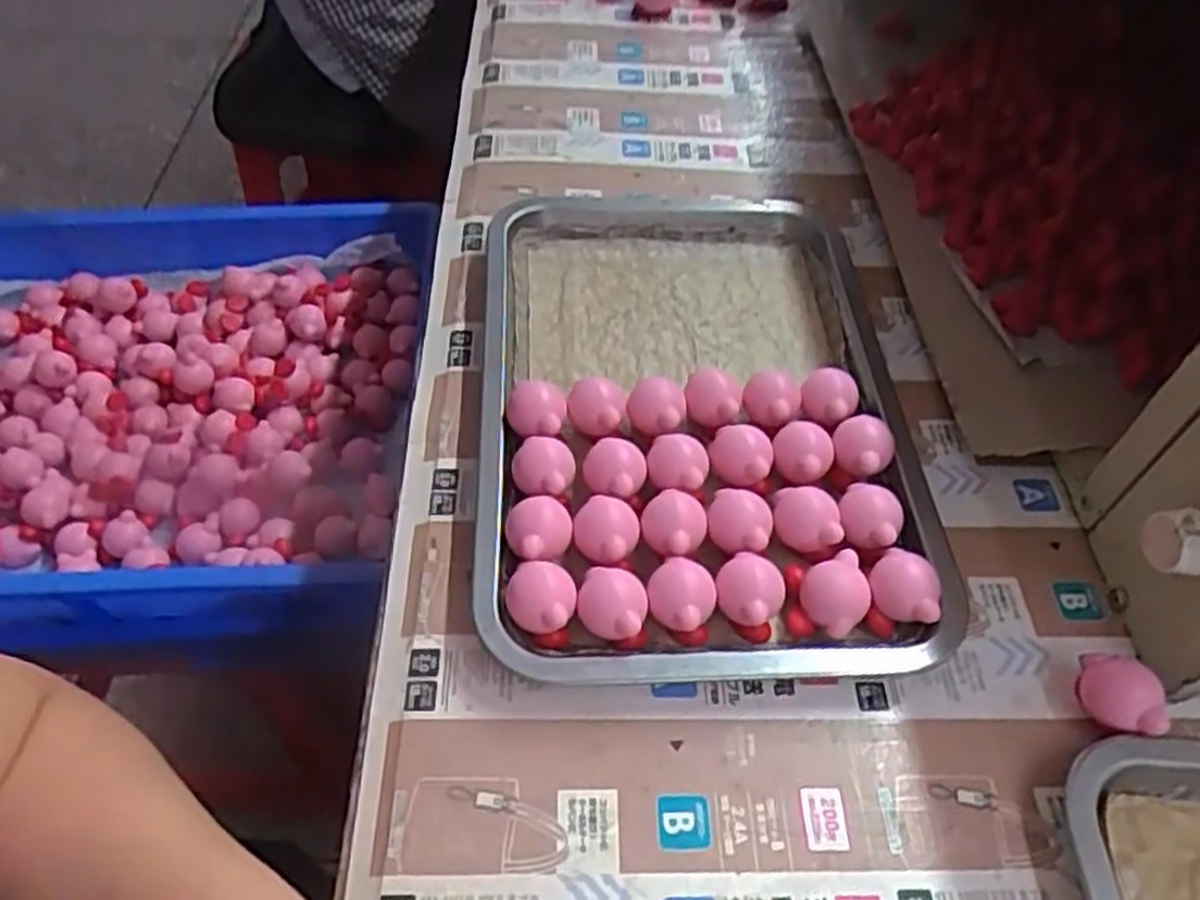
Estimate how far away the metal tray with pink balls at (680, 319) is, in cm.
45.9
